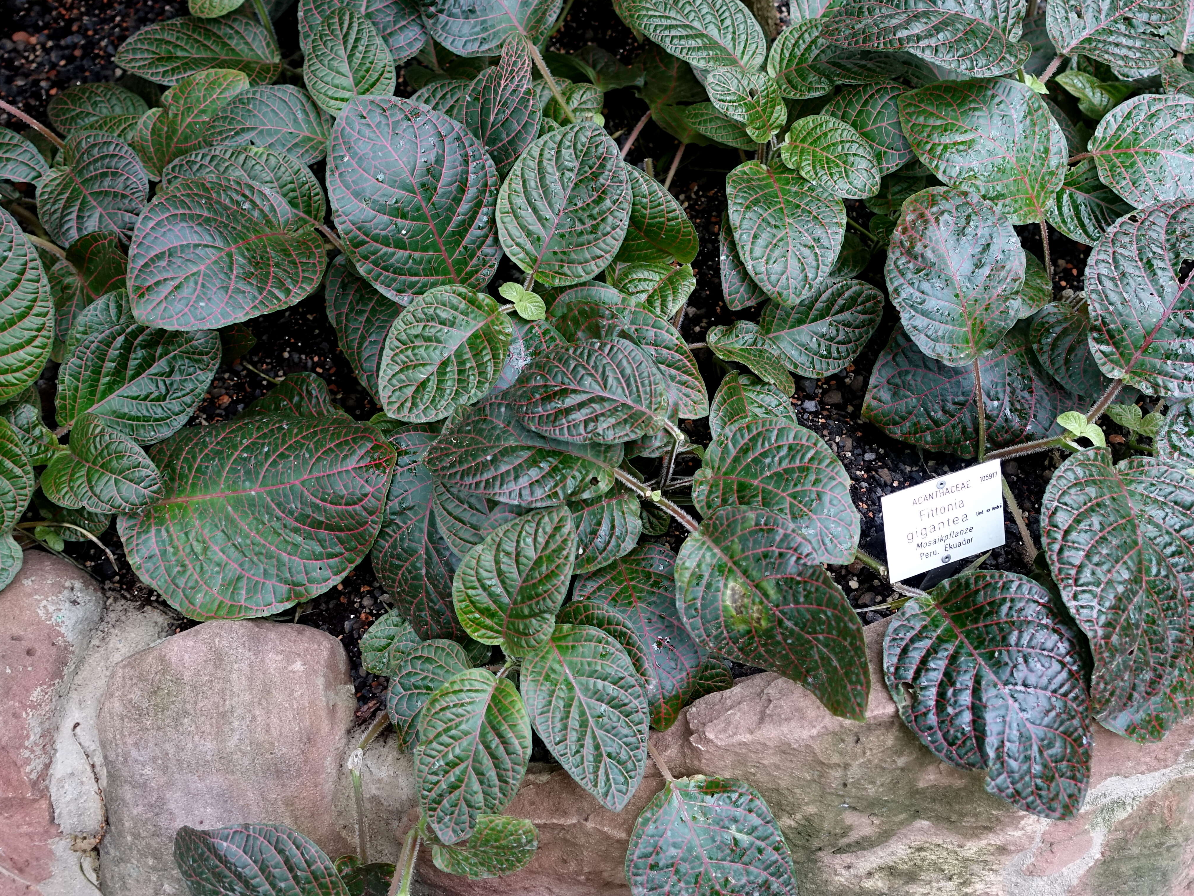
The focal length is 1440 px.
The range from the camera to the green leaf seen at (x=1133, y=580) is 78 cm.
